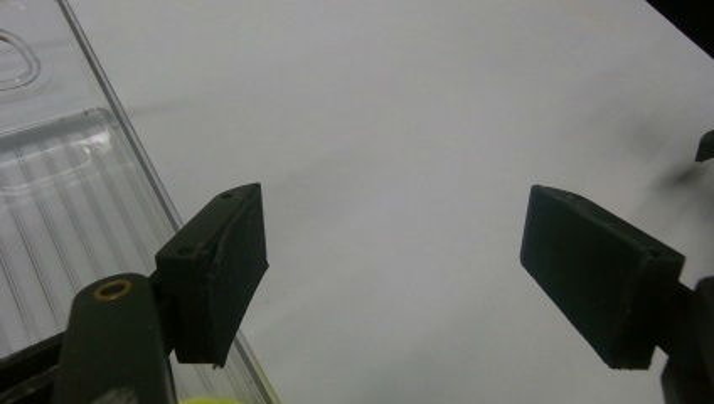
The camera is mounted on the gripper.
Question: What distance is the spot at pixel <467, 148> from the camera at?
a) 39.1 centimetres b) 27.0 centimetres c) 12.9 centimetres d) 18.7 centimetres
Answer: b

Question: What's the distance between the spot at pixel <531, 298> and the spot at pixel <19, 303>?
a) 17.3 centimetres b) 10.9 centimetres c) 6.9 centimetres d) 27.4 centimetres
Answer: d

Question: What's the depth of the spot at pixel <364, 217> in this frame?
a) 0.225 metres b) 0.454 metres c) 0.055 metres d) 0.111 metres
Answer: a

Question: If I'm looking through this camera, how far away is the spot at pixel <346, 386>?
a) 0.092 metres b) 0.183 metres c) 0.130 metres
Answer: b

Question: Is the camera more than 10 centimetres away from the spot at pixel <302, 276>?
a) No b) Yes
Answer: b

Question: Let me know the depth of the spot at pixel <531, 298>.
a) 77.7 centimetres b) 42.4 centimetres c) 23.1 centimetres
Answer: c

